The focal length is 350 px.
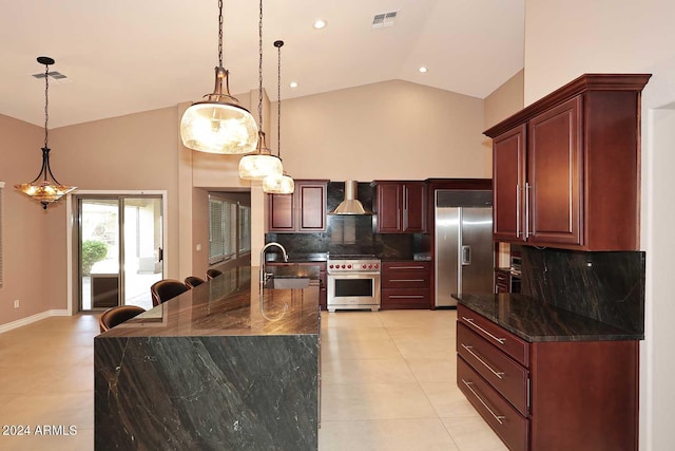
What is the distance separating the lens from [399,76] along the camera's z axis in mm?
6484

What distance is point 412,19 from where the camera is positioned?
456cm

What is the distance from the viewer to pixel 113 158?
574cm

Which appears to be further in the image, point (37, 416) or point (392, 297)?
point (392, 297)

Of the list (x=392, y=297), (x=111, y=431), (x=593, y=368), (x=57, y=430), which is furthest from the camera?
(x=392, y=297)

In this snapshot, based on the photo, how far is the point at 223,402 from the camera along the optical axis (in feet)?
5.35

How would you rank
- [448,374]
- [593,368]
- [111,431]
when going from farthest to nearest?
1. [448,374]
2. [593,368]
3. [111,431]

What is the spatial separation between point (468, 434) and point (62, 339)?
16.3 feet

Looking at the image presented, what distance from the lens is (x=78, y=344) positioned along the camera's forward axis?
4.36 meters

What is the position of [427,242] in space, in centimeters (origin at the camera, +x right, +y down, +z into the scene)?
(161, 30, 623)

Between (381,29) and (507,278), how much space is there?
12.9 feet

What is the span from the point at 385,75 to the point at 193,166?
374 centimetres

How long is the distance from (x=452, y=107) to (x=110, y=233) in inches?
257

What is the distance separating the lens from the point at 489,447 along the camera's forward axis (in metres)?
2.35

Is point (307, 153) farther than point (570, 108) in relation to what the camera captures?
Yes

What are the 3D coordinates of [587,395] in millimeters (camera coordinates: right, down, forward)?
(1410, 956, 1960)

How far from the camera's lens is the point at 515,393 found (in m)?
2.10

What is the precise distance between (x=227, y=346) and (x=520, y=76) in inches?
235

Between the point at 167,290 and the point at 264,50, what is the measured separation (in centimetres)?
327

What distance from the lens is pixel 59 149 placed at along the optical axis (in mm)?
5680

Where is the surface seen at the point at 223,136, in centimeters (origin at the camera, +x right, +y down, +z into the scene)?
(-60, -46, 181)

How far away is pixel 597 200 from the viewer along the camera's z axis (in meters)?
1.95

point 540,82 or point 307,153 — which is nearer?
point 540,82
